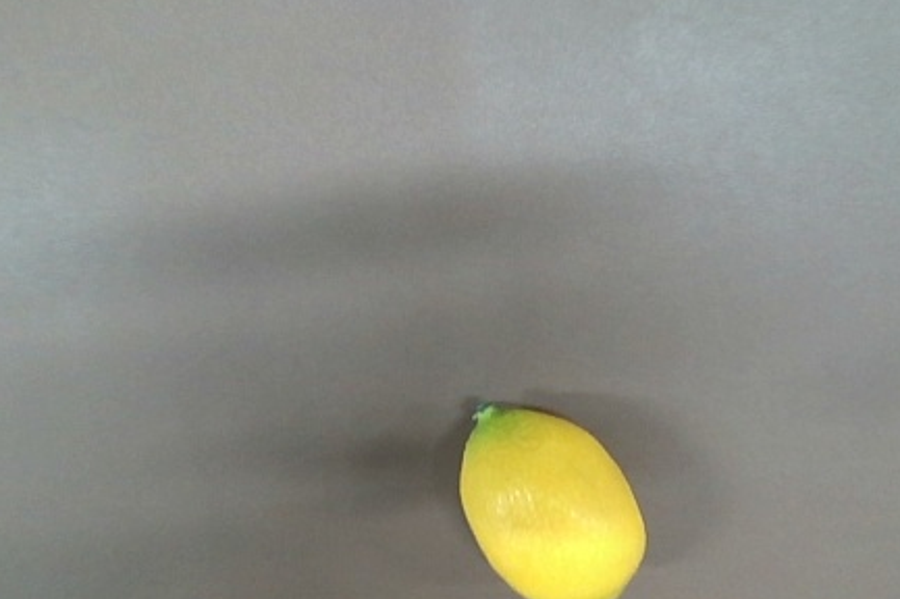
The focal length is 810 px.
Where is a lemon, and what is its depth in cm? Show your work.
Pixel: (551, 508)
Edge pixels: (459, 489), (645, 535)
Span in the image = sqrt((645 - 459)^2 + (535 - 489)^2) = 192 px
True span: about 7.3 cm
Distance = focal length * true span / span in the image = 810 * 7.3 / 192 = 30.8 cm
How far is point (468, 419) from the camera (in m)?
0.34
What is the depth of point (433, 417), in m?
0.34
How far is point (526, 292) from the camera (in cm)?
32.1
